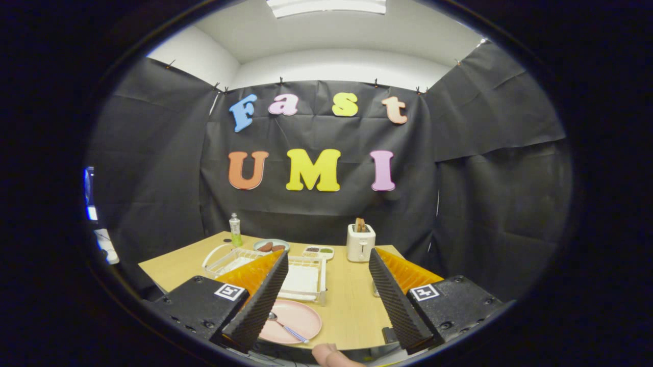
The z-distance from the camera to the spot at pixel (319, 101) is 107.7 cm.
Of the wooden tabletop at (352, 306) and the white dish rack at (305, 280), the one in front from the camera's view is the wooden tabletop.
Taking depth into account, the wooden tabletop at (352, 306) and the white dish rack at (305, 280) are 21.6 cm apart.
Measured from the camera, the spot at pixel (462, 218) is 70.4 cm away.
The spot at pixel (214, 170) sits 98.9 cm from the camera.
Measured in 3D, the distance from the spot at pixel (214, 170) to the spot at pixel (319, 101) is 98.6 cm.
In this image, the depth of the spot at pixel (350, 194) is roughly 103.6 cm.
